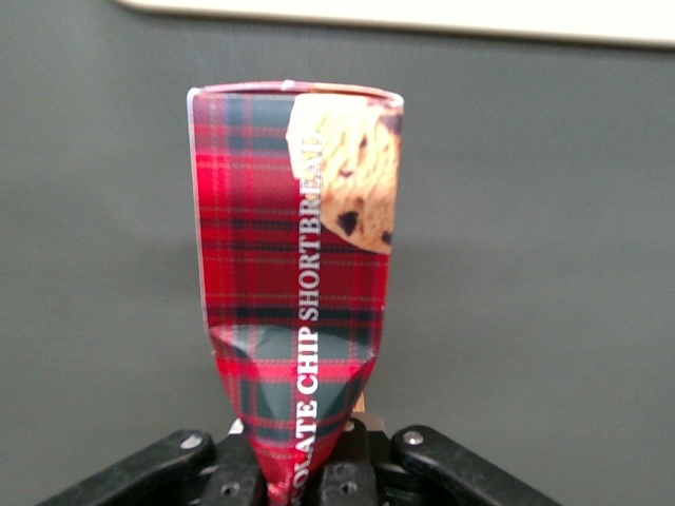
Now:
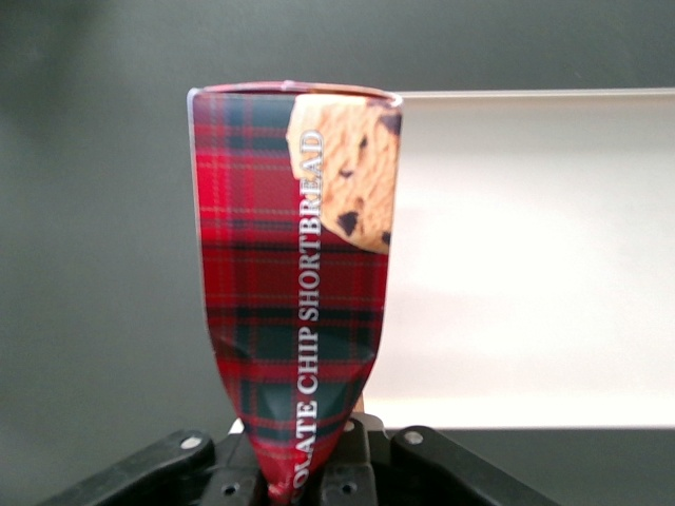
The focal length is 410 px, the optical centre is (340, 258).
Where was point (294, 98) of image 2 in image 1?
moved
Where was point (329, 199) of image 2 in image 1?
moved
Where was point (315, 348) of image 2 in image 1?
moved
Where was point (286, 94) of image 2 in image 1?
moved
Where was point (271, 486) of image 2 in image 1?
on the gripper
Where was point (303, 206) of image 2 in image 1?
moved
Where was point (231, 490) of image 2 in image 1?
on the gripper
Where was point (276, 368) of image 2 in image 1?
moved
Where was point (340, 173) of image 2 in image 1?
moved
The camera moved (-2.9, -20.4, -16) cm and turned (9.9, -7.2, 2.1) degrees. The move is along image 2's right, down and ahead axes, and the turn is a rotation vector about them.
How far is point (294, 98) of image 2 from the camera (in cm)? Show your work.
Match in image 1: it moved, so can't triangulate
Depth by eye ~ 8.3 cm
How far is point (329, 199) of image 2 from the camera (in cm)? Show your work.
Match in image 1: it moved, so can't triangulate
Depth by eye ~ 8.8 cm
